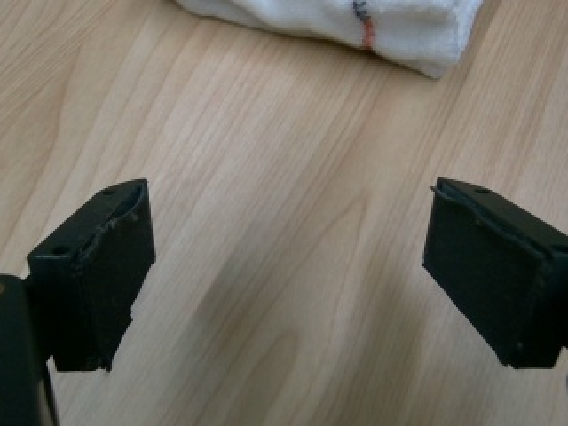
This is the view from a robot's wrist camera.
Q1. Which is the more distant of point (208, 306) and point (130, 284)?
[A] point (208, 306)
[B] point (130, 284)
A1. A

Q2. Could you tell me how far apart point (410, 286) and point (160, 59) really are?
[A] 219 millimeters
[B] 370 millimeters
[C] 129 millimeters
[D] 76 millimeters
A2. C

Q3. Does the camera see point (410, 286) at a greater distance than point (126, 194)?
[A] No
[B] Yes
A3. B

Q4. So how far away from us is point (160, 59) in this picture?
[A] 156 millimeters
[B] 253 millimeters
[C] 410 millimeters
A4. A

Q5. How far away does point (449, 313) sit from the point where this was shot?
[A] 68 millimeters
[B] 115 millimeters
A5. B

